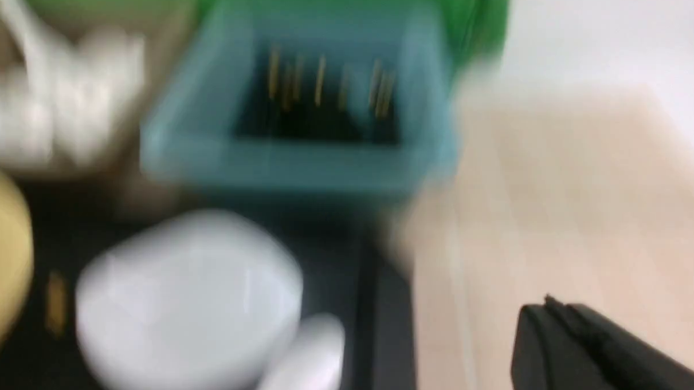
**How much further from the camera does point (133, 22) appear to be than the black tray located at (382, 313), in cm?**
28.2 centimetres

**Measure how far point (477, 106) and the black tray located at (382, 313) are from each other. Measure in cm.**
34.9 centimetres

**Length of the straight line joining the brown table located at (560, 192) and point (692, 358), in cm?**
18.7 centimetres

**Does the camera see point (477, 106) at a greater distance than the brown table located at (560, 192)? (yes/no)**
yes

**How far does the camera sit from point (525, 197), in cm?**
48.7 centimetres

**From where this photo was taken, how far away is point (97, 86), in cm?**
53.8 centimetres

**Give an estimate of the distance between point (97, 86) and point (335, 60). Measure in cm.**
24.6 centimetres

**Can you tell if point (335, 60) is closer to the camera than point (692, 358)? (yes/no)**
no

